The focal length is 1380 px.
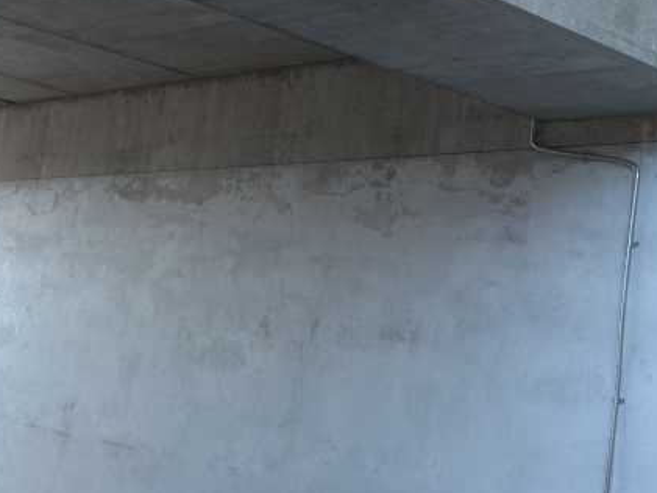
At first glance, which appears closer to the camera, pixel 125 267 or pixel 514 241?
pixel 514 241

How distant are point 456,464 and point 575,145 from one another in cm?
164

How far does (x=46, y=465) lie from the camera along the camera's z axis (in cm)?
928

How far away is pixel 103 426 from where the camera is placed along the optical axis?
8.87 metres

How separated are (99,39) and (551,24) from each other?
149 inches

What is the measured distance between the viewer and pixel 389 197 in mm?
7320

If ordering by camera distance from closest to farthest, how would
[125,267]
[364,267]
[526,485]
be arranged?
[526,485] < [364,267] < [125,267]

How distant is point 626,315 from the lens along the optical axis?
6124mm

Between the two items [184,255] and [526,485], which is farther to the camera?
[184,255]

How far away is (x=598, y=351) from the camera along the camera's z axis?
244 inches

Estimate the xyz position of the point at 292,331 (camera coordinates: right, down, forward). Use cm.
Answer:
(-20, 47, 771)

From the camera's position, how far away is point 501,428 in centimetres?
653

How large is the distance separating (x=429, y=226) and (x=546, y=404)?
1.20 m

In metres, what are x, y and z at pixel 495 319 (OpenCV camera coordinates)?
(0.81, 0.35, 6.67)

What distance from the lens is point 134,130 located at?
9130 mm

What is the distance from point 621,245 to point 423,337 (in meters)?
1.24

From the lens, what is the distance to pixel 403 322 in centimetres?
710

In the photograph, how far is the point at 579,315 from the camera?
631 cm

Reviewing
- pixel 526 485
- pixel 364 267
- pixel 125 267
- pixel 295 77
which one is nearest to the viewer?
pixel 526 485

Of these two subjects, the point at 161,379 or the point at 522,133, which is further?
the point at 161,379

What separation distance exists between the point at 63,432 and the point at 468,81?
4441 millimetres

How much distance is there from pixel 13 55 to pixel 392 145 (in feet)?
9.08

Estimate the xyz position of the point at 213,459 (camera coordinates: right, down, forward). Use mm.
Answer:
(-669, 1236, 8034)
